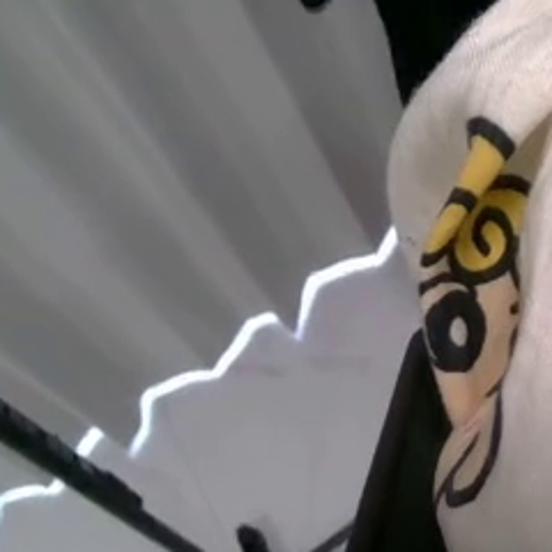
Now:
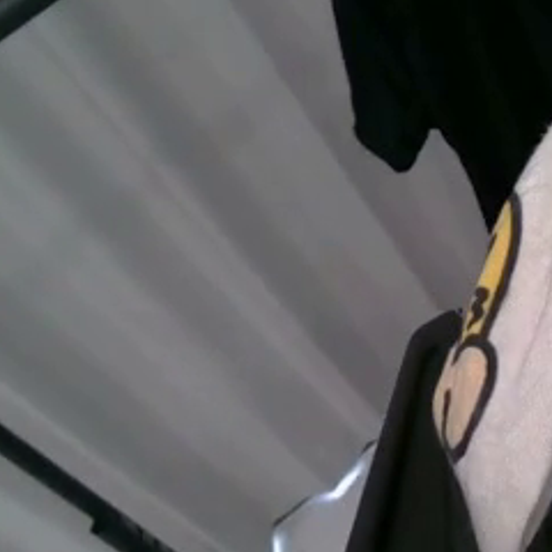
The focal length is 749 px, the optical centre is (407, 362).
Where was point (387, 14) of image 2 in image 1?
out of view
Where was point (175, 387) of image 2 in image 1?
[29, 241]
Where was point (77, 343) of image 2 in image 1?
out of view
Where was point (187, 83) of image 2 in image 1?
out of view
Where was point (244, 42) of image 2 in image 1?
out of view
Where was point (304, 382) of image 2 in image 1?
[176, 246]
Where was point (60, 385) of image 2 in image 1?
out of view
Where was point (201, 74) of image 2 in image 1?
out of view
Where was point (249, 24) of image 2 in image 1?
out of view
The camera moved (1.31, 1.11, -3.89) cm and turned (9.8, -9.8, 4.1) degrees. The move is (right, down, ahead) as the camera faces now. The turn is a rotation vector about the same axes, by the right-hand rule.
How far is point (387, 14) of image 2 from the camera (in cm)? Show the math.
In image 1: out of view, so can't triangulate
Depth: about 76.6 cm
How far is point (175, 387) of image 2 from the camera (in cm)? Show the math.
In image 1: (29, 241)
Lens distortion: small
Corrected for the turn = (29, 241) rotated by (-9.8, 9.8, -4.1) degrees = (179, 395)
Shift in y = 395 - 387 = 8 px, too small to triangulate
Depth: about 138.4 cm
